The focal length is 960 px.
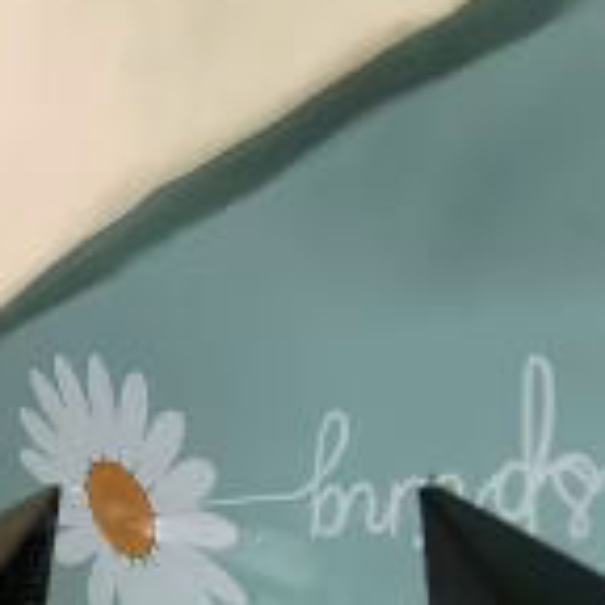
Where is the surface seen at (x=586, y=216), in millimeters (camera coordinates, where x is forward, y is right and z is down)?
(215, 61, -19)

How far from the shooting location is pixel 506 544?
0.17m

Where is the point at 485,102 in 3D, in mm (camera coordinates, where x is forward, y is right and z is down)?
(221, 41, -45)

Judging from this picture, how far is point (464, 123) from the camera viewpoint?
0.23 metres

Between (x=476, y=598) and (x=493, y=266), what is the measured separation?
90mm

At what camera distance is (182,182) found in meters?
0.29

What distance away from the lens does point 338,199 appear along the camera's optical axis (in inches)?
10.05

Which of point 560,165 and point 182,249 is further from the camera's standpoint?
point 182,249

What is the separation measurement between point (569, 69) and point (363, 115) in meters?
0.05

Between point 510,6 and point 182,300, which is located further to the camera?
point 182,300

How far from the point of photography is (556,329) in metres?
0.23

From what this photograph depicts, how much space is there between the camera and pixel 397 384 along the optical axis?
0.26m

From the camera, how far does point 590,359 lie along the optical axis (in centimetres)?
22.4

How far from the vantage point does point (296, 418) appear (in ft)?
0.95

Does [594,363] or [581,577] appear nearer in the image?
[581,577]

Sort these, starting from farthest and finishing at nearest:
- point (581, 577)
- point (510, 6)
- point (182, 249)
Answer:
point (182, 249) > point (510, 6) > point (581, 577)

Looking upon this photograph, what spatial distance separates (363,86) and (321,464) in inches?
4.41

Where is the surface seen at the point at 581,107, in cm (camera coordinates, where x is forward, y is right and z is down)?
(20.8, 5.8, -4.1)

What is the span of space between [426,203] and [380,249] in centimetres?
2.0

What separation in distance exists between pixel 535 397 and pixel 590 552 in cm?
4.0

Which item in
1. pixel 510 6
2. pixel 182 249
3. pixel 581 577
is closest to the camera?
pixel 581 577

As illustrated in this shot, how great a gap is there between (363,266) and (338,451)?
0.06m

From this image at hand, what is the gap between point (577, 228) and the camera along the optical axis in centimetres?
21.7
